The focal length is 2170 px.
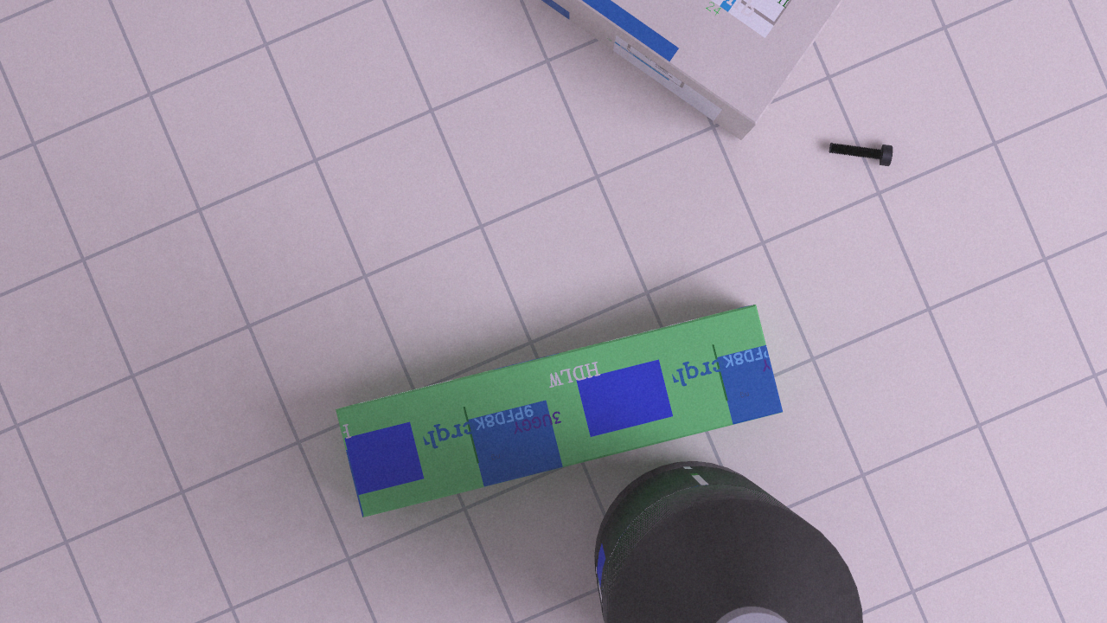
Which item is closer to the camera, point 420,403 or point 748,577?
point 748,577

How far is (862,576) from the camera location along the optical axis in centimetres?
97.6

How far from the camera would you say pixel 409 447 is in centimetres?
93.9

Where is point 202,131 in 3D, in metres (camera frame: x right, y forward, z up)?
(-0.158, 0.978, 0.081)

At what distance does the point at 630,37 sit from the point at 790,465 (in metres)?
0.210

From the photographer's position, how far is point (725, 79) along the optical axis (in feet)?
2.973

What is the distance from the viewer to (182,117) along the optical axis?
38.52 inches

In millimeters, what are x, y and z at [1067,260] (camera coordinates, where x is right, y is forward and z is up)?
(232, 978, 23)

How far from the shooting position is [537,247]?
978mm

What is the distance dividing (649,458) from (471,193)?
0.472 ft

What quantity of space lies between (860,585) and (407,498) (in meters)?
0.209

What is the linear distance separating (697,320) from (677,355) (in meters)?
0.017

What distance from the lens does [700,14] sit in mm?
907

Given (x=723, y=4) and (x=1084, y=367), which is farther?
(x=1084, y=367)

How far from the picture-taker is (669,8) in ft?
2.974

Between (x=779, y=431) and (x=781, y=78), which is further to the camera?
(x=779, y=431)

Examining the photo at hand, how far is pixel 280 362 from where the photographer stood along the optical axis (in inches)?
38.46
